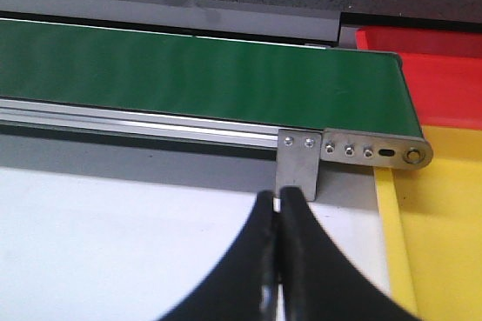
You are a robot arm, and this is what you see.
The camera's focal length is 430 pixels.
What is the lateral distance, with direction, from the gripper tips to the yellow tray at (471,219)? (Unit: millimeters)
150 right

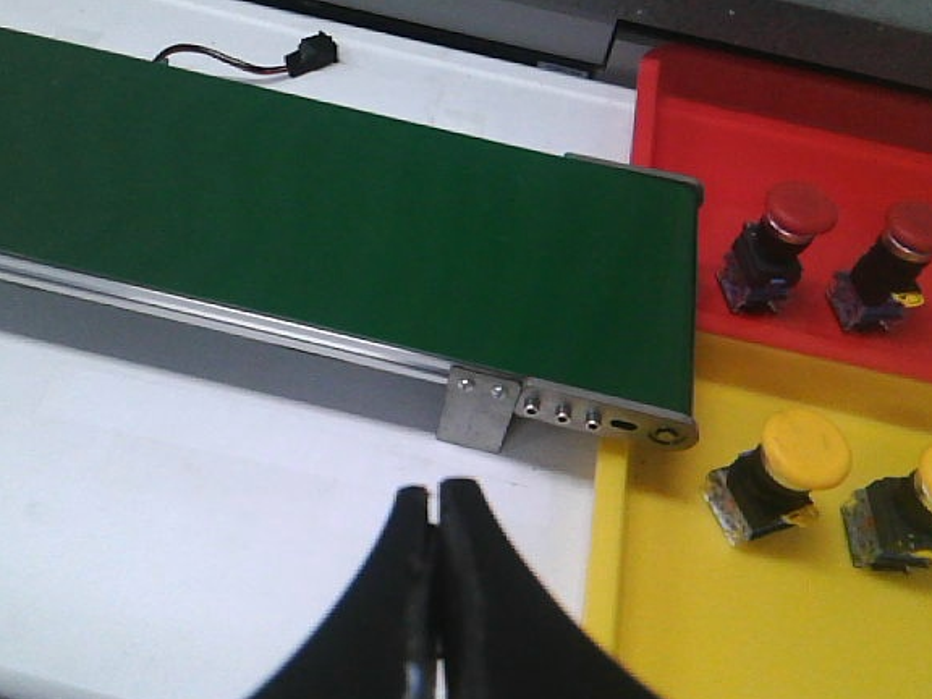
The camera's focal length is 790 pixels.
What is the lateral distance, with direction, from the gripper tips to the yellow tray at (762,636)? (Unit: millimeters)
148 right

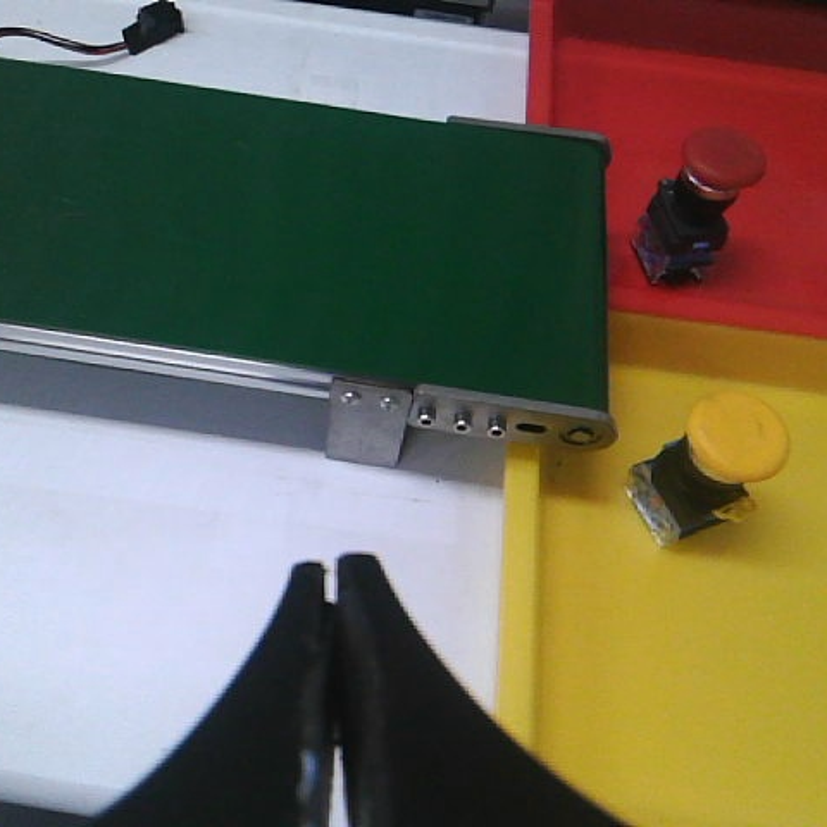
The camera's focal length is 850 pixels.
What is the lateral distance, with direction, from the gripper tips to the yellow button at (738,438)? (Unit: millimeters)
151 right

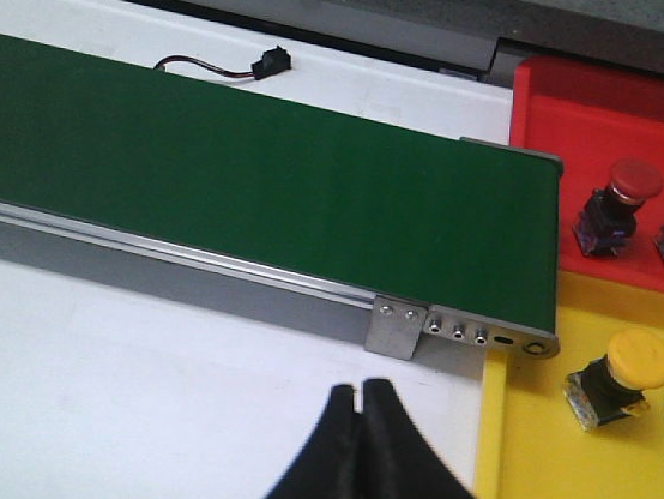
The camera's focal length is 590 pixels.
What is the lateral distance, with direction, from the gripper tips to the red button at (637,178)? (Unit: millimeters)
192 right

